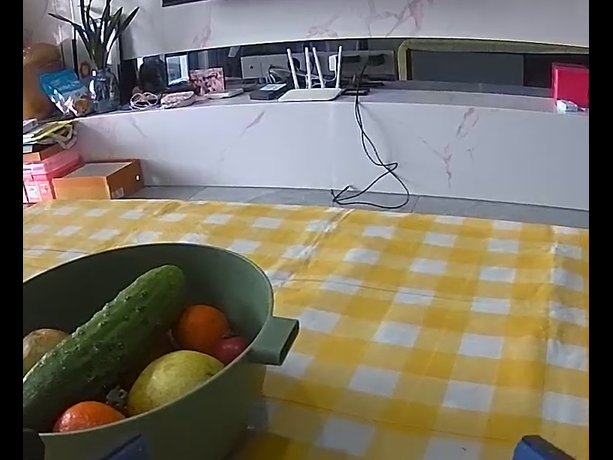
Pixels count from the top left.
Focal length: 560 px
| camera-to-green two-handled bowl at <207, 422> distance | 0.8ft |
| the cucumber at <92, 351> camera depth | 0.9ft |
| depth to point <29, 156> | 6.8ft |
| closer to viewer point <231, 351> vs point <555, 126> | point <231, 351> |
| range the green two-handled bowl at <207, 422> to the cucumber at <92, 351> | 0.3ft |
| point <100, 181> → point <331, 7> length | 3.4ft |
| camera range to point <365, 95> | 6.0ft |
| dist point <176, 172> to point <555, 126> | 4.3ft |
